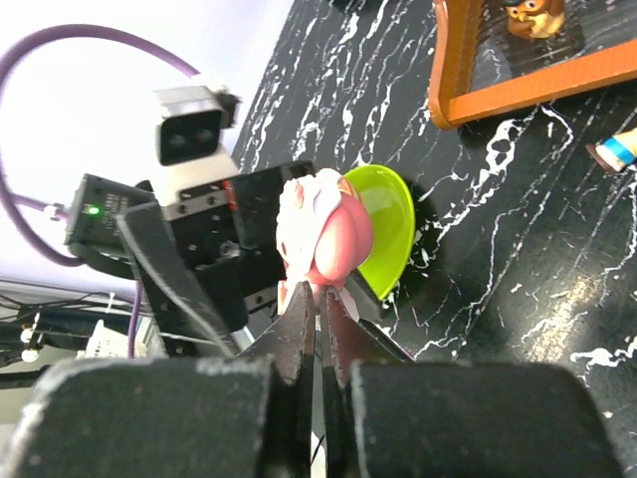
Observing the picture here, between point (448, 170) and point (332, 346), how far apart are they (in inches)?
10.99

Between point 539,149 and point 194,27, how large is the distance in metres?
0.608

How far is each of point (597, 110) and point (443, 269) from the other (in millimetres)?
149

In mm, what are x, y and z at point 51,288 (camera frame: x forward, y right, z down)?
(707, -497, 82)

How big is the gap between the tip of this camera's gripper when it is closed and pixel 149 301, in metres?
0.125

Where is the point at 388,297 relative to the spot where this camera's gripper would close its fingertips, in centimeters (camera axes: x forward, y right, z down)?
(20.2, 6.1, 2.9)

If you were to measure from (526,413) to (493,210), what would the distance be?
28.5 cm

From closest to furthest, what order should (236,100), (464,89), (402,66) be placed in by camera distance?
1. (236,100)
2. (464,89)
3. (402,66)

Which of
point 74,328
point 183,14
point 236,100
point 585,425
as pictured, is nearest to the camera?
point 585,425

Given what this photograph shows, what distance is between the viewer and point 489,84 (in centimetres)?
31.8

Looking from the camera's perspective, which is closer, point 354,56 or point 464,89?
point 464,89

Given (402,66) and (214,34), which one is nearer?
(402,66)

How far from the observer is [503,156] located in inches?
11.60

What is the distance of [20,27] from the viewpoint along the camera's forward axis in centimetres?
55.3

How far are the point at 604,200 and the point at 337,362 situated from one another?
235 millimetres

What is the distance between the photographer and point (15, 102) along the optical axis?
0.581m

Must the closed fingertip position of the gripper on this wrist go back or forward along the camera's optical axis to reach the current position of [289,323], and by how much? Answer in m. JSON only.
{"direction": "back", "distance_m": 0.046}

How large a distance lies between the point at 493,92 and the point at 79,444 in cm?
32.1

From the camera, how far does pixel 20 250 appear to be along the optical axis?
26.22 inches

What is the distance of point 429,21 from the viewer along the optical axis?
0.397 metres

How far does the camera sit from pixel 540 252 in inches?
10.10

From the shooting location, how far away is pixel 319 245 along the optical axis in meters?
0.131

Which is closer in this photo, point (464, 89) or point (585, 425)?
point (585, 425)

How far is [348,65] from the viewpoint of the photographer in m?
0.496

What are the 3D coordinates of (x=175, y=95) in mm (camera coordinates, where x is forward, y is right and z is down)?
(223, -84, -85)

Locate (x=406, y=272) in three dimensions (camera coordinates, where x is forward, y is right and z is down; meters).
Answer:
(0.342, 0.074, 0.025)

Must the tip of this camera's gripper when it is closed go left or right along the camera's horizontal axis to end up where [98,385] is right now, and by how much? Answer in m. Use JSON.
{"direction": "left", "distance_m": 0.017}
